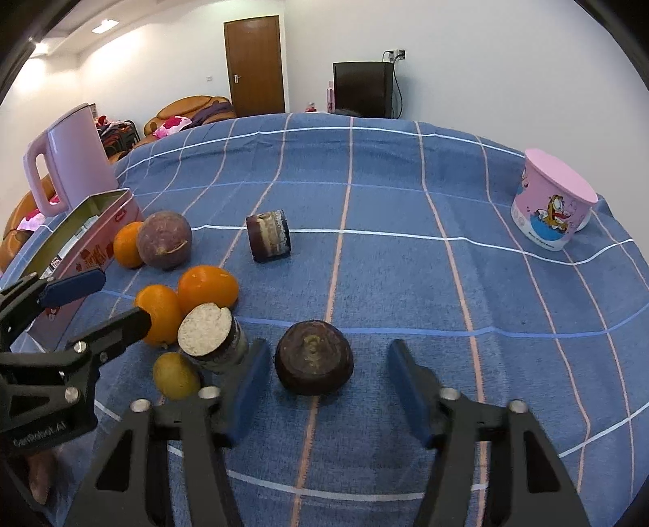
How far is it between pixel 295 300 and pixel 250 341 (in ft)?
0.126

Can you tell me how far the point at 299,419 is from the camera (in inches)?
4.21

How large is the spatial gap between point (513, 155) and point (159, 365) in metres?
0.428

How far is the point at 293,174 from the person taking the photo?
27.8 cm

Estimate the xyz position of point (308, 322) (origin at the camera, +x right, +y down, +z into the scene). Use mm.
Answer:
(-9, 21, 120)

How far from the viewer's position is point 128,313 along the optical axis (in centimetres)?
9.7

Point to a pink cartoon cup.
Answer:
[554,203]

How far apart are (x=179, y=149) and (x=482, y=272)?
17.33 inches

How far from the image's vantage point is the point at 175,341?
0.441ft

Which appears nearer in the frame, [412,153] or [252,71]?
[412,153]

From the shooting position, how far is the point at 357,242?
0.635ft

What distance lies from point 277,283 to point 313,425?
97mm

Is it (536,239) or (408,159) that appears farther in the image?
(408,159)

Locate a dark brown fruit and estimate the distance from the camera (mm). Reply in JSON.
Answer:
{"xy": [313, 357], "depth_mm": 109}

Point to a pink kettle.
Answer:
(71, 160)

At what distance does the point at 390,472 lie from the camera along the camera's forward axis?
3.38 inches

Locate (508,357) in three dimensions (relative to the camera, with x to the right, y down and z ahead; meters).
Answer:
(0.111, 0.048, 0.117)

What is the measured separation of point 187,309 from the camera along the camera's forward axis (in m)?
0.132

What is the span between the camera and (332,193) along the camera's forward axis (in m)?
0.247

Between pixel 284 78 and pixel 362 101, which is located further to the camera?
pixel 284 78
